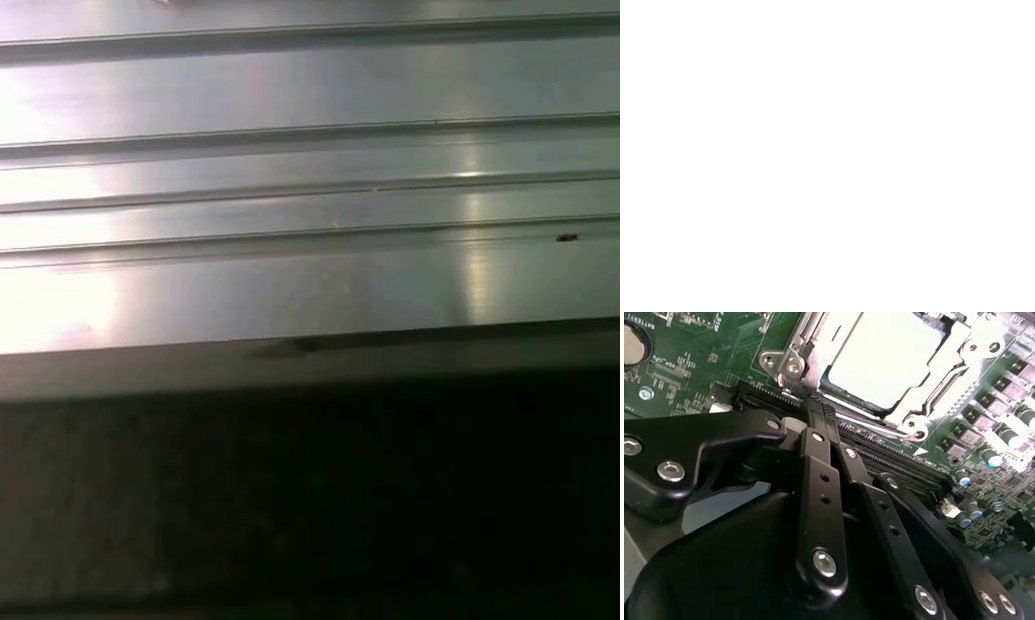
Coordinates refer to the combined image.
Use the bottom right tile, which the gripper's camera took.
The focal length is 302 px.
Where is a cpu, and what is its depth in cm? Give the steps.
Pixel: (885, 344)
Edge pixels: (861, 398), (913, 313)
Size in pixels = √((913 - 861)² + (398 - 313)²) = 100 px
True size ≈ 4.4 cm
Depth = focal length · true size / size in pixels = 302 · 4.4 / 100 = 13.3 cm
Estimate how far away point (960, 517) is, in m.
0.20
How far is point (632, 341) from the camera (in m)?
0.14
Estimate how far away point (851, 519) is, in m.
0.09
